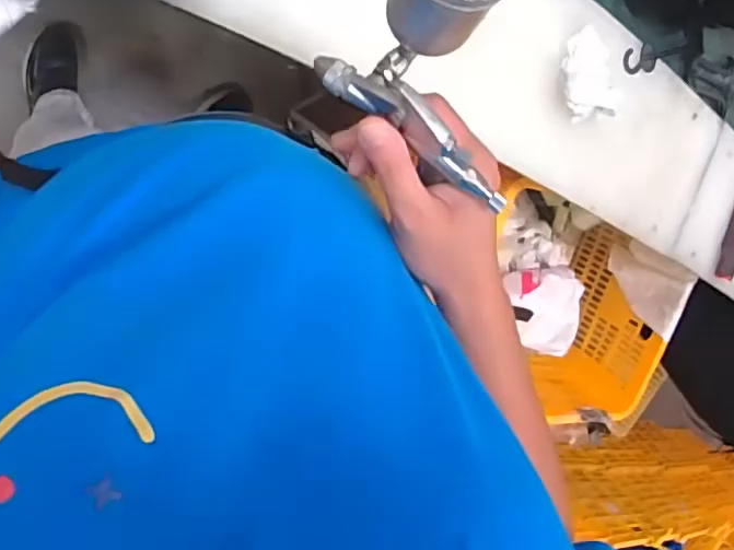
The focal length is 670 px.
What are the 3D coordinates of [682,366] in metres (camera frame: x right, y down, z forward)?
(0.688, 0.205, 1.331)

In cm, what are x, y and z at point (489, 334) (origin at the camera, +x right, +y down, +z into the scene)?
(7.6, 3.7, 41.1)

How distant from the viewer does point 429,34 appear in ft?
1.11

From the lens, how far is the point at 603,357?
1.44 metres

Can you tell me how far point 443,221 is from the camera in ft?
1.25

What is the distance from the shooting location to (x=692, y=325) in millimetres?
1283

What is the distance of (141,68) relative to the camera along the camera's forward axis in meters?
1.22

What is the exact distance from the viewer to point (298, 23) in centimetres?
58.9

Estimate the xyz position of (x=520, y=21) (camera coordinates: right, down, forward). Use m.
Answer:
(0.184, -0.282, 0.716)

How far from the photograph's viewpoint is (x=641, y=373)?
4.420 feet

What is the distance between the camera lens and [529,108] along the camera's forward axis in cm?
76.5

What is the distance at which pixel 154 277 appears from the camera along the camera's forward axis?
27.2 centimetres
